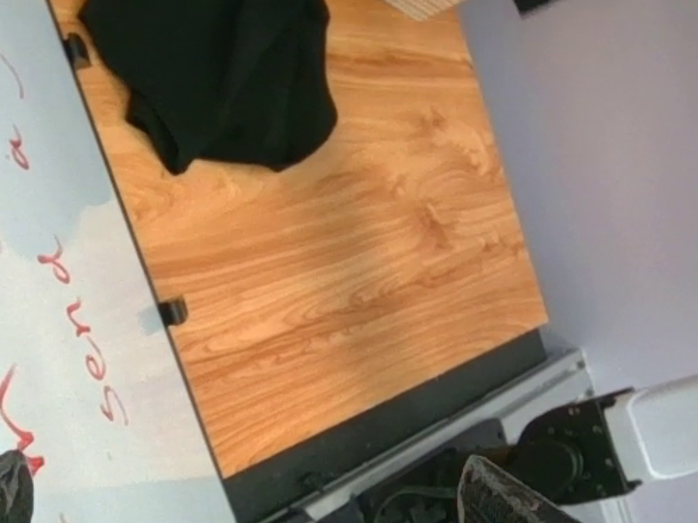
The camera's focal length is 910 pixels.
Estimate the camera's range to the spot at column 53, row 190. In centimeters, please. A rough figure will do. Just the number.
35
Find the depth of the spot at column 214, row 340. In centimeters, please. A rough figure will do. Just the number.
54
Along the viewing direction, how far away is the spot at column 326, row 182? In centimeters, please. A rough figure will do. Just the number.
67
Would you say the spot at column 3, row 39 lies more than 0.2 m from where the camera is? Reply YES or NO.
YES
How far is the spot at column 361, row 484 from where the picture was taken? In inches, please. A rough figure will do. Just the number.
24
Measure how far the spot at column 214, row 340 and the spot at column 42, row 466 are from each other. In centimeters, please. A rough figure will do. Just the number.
30
